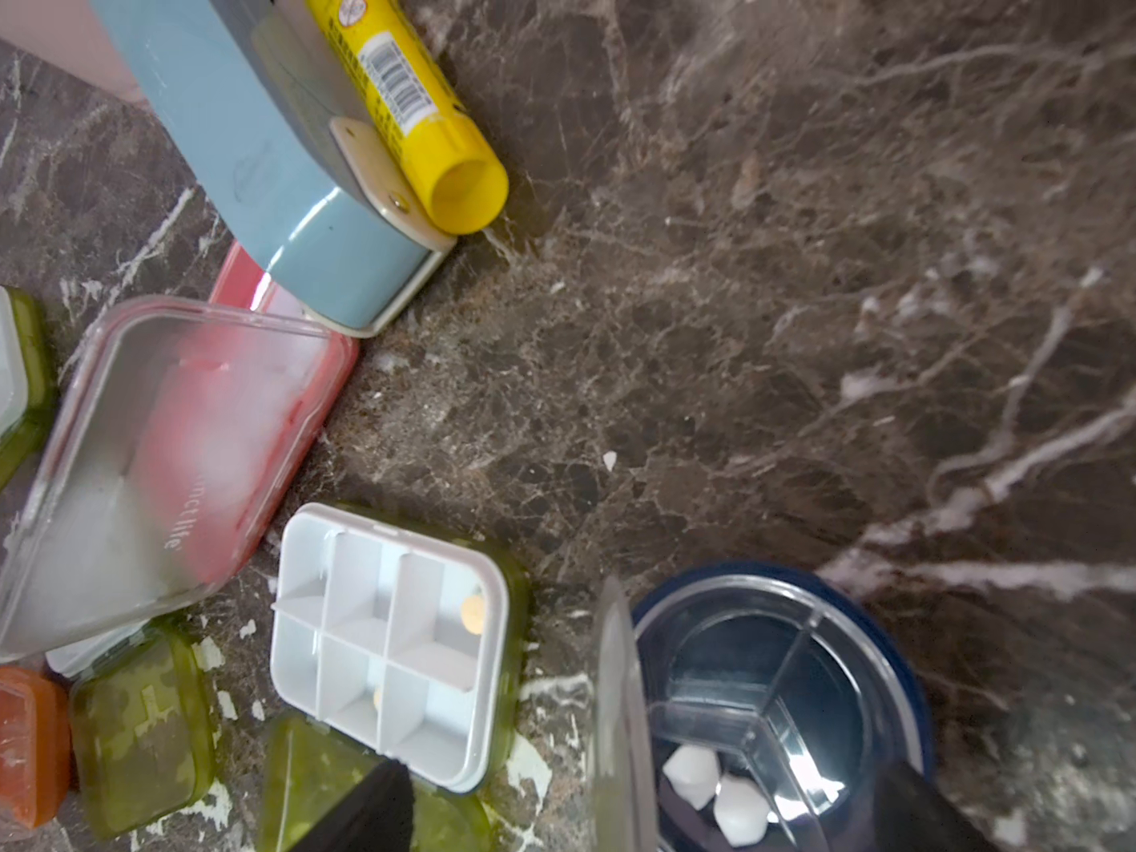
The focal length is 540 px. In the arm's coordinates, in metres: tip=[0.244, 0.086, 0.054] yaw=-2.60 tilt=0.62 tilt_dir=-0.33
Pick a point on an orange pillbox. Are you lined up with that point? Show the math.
Orange pillbox: at (19, 742)
Going straight down, the gripper lands at: (704, 711)
Error right in the image ≈ -0.366 m
Error up in the image ≈ -0.076 m
Image right, in the arm's axes = (cos(yaw), sin(yaw)) = (cos(-2.60), sin(-2.60)) = (-0.857, -0.516)
Image up, in the arm's axes = (-sin(yaw), cos(yaw)) = (0.516, -0.857)
Move = error right × image right + error up × image up = -0.366 × (-0.857, -0.516) + (-0.076) × (0.516, -0.857) = (0.274, 0.254) m
Goal = tip + move = (0.244, 0.086) + (0.274, 0.254) = (0.518, 0.340) m
Length of the move = √(0.274² + 0.254²) = 0.374 m
Lined up (within 0.02 m)? 0.374 ≥ 0.02, so no
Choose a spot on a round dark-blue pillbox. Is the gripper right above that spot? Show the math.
Round dark-blue pillbox: at (782, 742)
Going straight down, the gripper lands at: (704, 711)
Error right in the image ≈ 0.018 m
Error up in the image ≈ -0.005 m
Image right, in the arm's axes = (cos(yaw), sin(yaw)) = (cos(-2.60), sin(-2.60)) = (-0.857, -0.516)
Image up, in the arm's axes = (-sin(yaw), cos(yaw)) = (0.516, -0.857)
Move = error right × image right + error up × image up = 0.018 × (-0.857, -0.516) + (-0.005) × (0.516, -0.857) = (-0.018, -0.005) m
Goal = tip + move = (0.244, 0.086) + (-0.018, -0.005) = (0.226, 0.081) m
Length of the move = √((-0.018)² + (-0.005)²) = 0.019 m
Lined up (within 0.02 m)? 0.019 < 0.02, so yes
